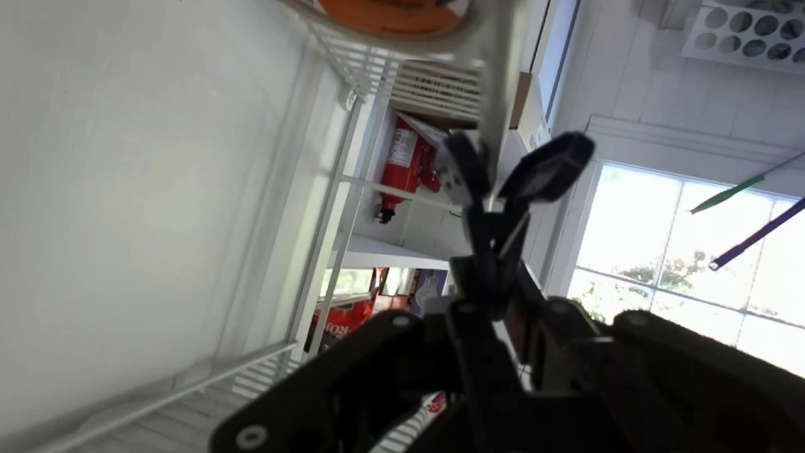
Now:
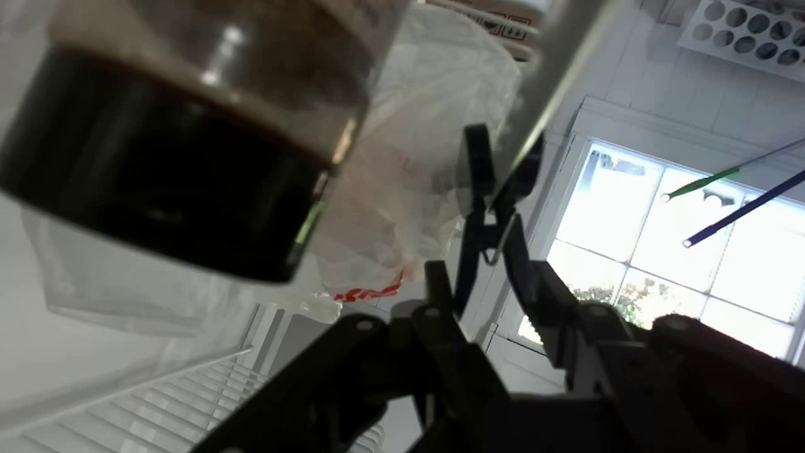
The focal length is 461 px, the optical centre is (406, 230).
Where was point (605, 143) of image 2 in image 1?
[617, 164]
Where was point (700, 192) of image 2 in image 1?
[725, 204]
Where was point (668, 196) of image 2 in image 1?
[690, 212]
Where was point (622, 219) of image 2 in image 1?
[643, 240]
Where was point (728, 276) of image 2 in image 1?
[765, 290]
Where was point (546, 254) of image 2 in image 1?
[568, 281]
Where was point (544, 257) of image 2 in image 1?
[567, 283]
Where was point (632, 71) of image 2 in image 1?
[638, 85]
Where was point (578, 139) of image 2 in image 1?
[587, 163]
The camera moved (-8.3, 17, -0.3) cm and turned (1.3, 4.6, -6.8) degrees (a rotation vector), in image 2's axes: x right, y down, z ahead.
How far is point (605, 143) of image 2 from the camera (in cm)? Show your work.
In image 1: (617, 164)
Lens distortion: small
Without the rotation = (617, 164) rotated by (-1.3, -4.6, 6.8) degrees = (579, 199)
Parallax in y = 199 - 143 = 56 px
Pixels from centre = 199 - 230 = -31 px
Depth = (focal length * move down - pixels from centre * move ahead) / parallax = (461 * 17 - (-31) * (-0.3)) / 56 = (7837 - 9.3) / 56 = 7827.7 / 56 = 139.8 cm
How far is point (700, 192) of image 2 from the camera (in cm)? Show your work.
In image 1: (725, 204)
Lens distortion: small
Without the rotation = (725, 204) rotated by (-1.3, -4.6, 6.8) degrees = (673, 249)
Parallax in y = 249 - 192 = 57 px
Pixels from centre = 249 - 230 = 19 px
Depth = (focal length * move down - pixels from centre * move ahead) / parallax = (461 * 17 - 19 * (-0.3)) / 57 = (7837 - (-5.7)) / 57 = 7842.7 / 57 = 137.6 cm
